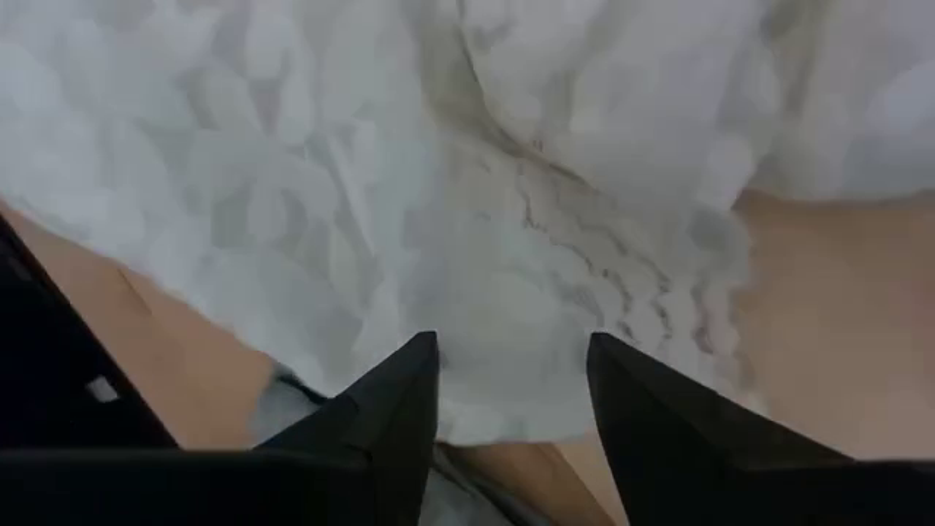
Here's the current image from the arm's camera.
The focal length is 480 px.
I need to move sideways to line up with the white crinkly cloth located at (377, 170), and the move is 0.040 m left.
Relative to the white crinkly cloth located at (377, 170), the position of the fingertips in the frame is lower.
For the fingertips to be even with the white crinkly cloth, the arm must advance 0.058 m.
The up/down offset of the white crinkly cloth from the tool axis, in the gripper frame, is 0.031 m up.
